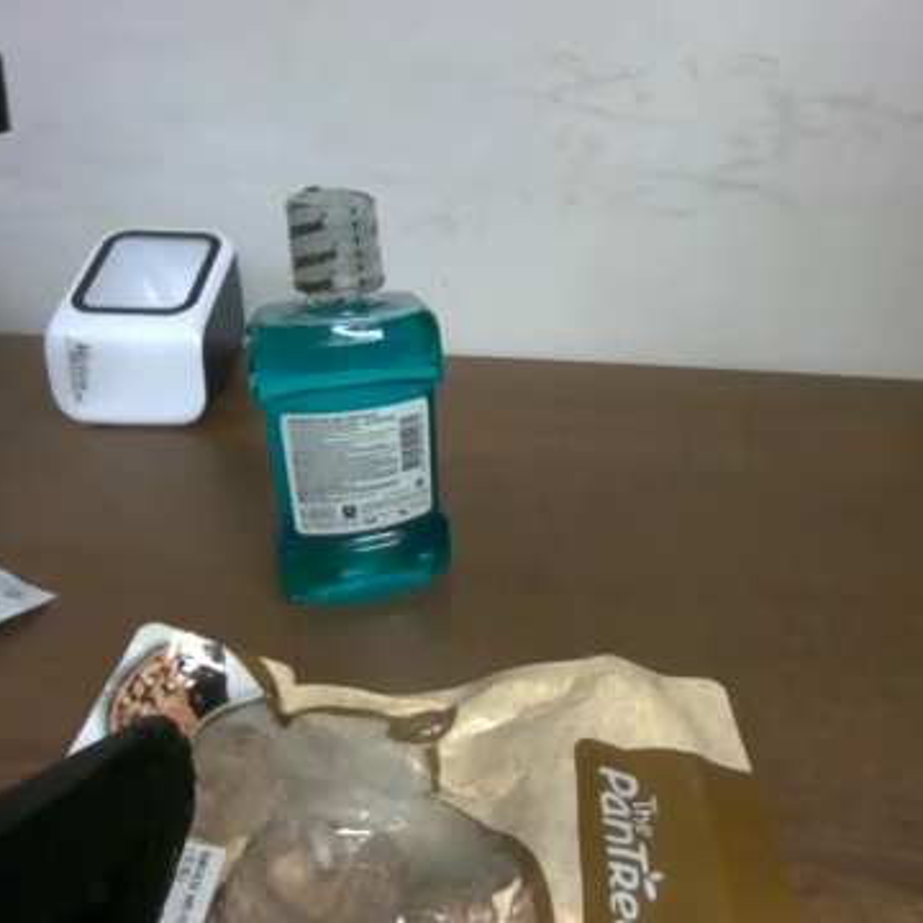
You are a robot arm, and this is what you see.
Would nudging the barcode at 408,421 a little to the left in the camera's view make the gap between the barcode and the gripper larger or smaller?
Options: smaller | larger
larger
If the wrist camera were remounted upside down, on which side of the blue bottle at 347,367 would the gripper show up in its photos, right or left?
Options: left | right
left
